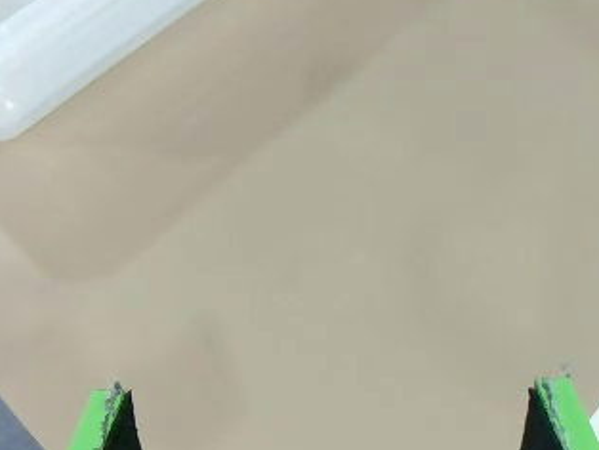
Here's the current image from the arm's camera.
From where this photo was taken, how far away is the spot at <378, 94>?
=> 45.2 centimeters
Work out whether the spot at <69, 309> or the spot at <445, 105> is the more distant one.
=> the spot at <445, 105>
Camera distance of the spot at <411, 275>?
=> 41.0 centimeters
